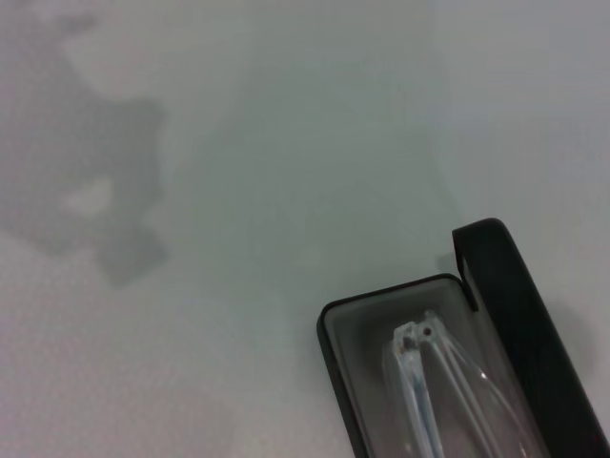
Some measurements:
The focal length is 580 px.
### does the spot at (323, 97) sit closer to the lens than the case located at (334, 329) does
no

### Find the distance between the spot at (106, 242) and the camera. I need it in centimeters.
24.6 centimeters

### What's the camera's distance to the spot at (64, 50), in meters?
0.284 meters

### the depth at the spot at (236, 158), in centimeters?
27.4 centimeters

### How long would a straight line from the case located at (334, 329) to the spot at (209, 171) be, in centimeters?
9.6 centimeters

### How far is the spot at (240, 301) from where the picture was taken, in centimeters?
24.4 centimeters

